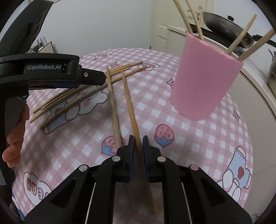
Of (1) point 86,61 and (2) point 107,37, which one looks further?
(2) point 107,37

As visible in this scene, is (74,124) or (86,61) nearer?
(74,124)

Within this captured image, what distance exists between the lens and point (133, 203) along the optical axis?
0.273ft

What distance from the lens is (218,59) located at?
69 millimetres

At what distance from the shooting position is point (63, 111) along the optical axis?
0.500 ft

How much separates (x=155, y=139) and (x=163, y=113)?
4.4 cm

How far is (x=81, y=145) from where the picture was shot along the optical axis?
4.79 inches

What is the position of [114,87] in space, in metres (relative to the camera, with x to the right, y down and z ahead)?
(-0.042, -0.045, 0.186)

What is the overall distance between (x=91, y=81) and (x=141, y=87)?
0.096 m

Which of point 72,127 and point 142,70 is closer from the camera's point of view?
point 72,127

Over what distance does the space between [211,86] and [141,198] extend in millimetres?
144

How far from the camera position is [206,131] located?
135 millimetres

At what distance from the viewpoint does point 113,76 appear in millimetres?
206

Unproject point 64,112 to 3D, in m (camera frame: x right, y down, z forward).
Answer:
(-0.125, 0.000, 0.153)

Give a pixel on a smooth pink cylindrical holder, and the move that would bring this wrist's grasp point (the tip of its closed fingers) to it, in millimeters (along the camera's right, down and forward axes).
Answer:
(205, 77), offset (71, -73, -36)

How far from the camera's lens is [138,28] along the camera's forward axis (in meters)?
1.178

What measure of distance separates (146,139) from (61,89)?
0.206 metres

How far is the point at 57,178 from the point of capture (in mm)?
89
